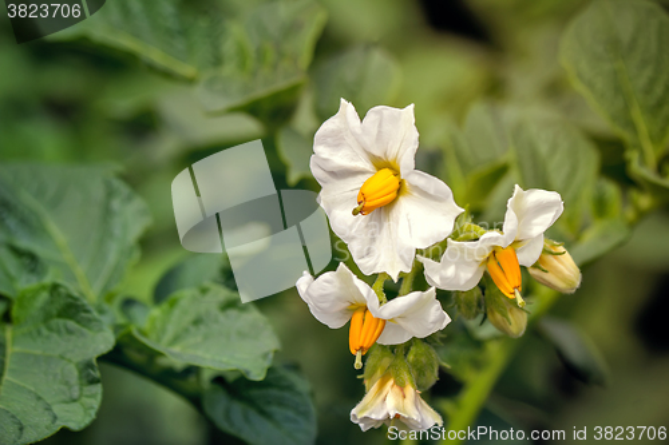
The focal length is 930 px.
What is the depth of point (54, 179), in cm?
20.2
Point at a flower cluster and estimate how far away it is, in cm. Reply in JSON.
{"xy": [391, 245], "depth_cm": 14.6}
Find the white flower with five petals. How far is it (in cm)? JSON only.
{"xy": [379, 189], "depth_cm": 14.7}
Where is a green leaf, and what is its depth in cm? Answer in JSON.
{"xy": [212, 332], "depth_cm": 17.2}
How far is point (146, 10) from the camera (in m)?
0.210
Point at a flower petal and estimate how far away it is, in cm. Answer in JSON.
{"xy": [424, 210], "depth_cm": 14.5}
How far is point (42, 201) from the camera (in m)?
0.199
